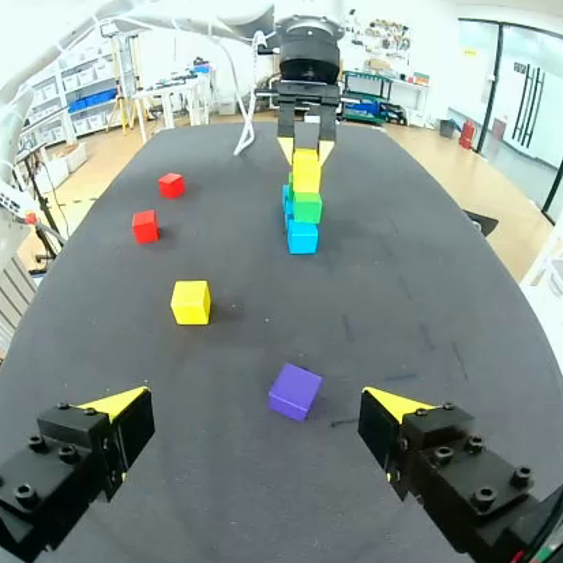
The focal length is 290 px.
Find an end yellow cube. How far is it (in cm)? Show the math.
Pixel: (192, 300)
Opposite edges: (190, 281), (190, 323)
Size in pixels = 323 − 281 = 42 px
Physical size ≈ 3.9 cm
Distance from the camera = focal length × physical size / size in pixels = 290 × 3.9 / 42 = 26.9 cm
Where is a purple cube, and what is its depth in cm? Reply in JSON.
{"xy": [295, 389], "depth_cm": 19.3}
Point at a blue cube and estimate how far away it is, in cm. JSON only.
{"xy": [301, 233], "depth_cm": 31.9}
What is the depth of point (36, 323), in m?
0.27
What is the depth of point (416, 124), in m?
3.41
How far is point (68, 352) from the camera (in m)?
0.24
